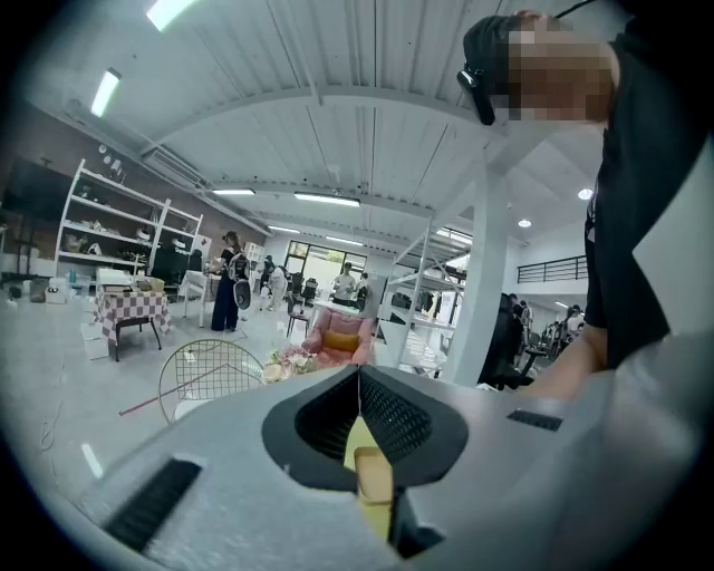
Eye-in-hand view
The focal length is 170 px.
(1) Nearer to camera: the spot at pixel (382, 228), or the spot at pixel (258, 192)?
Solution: The spot at pixel (258, 192)
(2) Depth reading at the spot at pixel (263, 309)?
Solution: ~431cm
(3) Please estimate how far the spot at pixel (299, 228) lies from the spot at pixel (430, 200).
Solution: ~348cm
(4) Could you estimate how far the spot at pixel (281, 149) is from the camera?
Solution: ~207cm
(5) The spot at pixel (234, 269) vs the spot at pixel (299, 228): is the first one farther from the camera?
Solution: No
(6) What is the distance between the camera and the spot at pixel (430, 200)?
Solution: ~263cm
